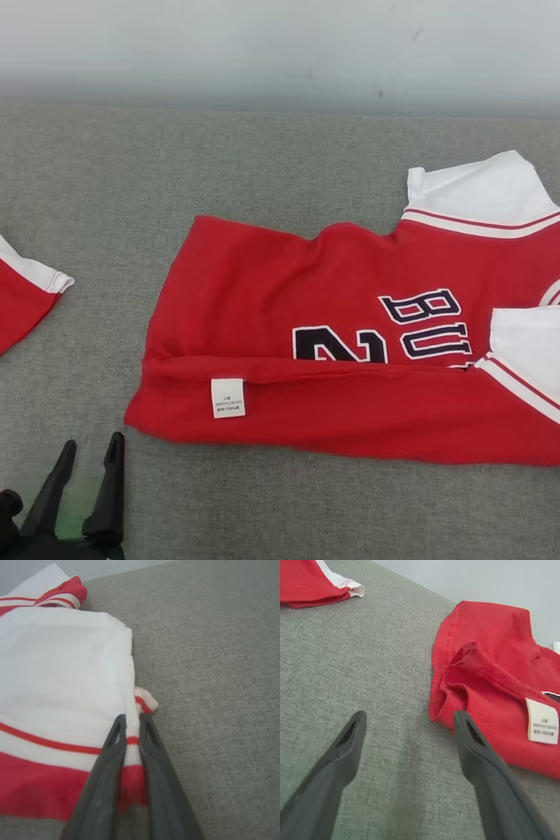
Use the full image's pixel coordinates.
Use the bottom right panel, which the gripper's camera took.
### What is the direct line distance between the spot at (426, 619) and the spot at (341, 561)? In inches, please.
approx. 4.9 inches

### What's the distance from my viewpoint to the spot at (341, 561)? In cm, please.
approx. 24.8 centimeters

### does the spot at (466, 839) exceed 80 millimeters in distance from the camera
yes

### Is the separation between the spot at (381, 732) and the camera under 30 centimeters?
yes

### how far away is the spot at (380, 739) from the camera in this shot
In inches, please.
approx. 4.7 inches

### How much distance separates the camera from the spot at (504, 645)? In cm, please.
approx. 23.6 centimeters

